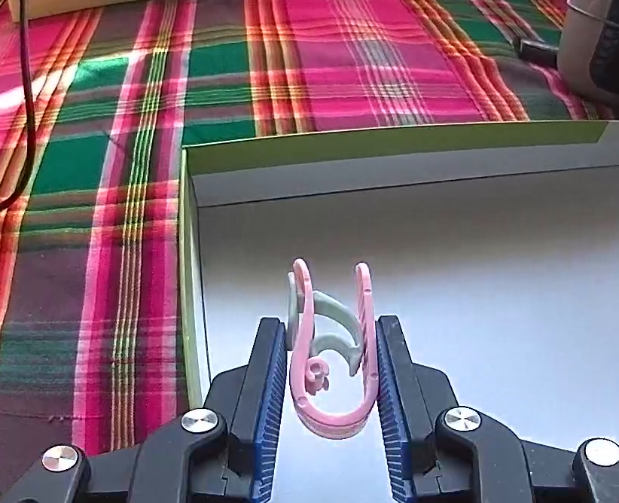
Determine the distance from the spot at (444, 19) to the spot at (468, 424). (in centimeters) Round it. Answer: roughly 32 centimetres
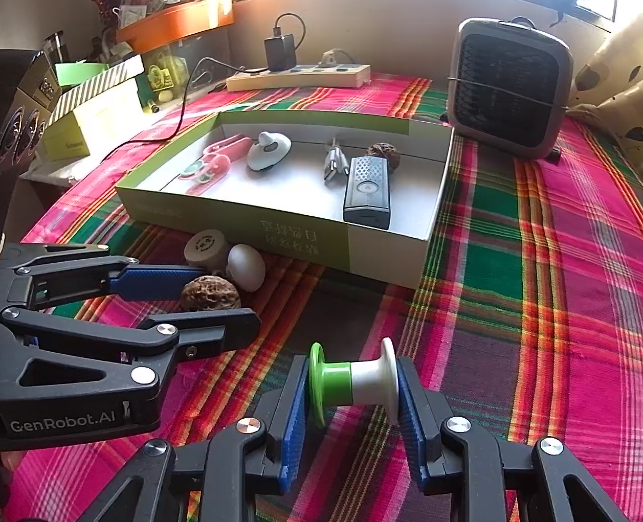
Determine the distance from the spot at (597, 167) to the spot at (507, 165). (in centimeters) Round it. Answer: roughly 16 centimetres
